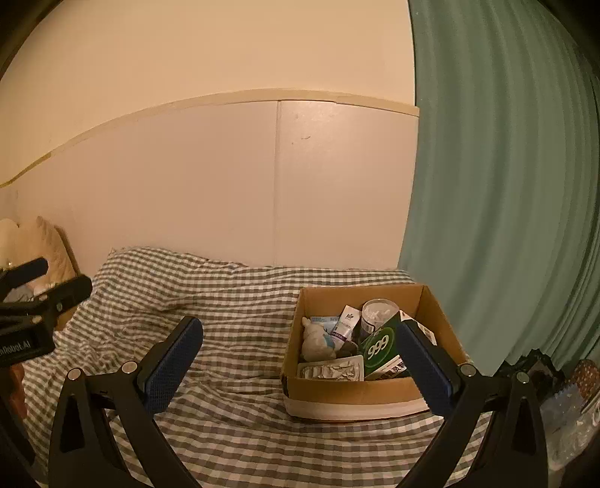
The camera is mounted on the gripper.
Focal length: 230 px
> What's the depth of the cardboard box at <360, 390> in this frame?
Depth: 20.1 centimeters.
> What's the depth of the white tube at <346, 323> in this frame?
Depth: 34.9 centimeters.
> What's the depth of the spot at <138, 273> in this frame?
Depth: 47.7 centimeters.
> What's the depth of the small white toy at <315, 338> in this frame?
Depth: 30.4 centimeters.
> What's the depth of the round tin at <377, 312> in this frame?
Depth: 33.4 centimeters.
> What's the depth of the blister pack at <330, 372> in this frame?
Depth: 26.9 centimeters.
